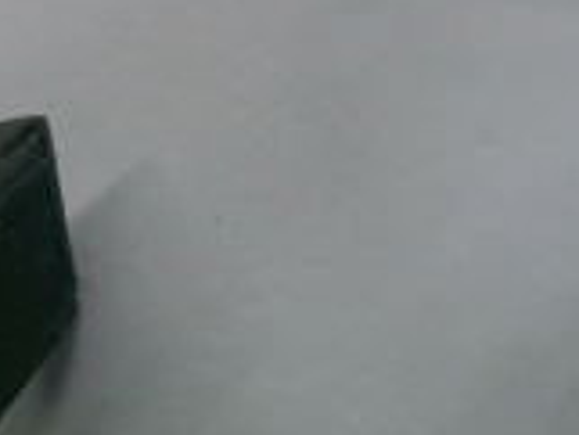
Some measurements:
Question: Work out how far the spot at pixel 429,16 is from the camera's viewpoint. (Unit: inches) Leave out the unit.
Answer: 4.2

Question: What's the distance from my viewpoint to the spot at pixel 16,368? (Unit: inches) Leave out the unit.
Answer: 3.0

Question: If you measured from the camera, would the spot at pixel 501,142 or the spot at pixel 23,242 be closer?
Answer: spot at pixel 23,242

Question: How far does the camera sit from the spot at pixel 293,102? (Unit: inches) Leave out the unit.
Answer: 4.1

